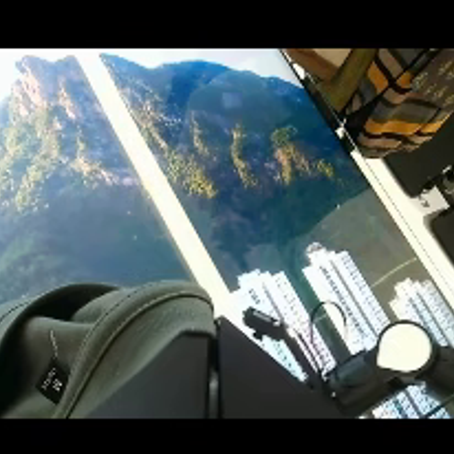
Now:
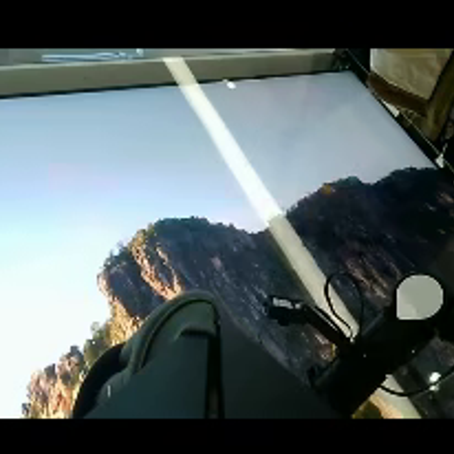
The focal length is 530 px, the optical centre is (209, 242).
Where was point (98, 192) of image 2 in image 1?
out of view
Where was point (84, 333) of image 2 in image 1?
out of view
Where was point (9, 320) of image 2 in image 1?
out of view
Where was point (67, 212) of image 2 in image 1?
out of view
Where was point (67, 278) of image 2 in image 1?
out of view
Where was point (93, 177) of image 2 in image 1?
out of view
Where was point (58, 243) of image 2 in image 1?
out of view
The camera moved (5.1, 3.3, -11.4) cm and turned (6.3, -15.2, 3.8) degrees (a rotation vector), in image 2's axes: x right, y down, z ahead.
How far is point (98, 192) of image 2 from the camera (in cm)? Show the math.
Match in image 1: out of view, so can't triangulate
Estimated depth ≈ 81.3 cm
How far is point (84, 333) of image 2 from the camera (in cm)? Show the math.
Match in image 1: out of view, so can't triangulate
Estimated depth ≈ 67.4 cm
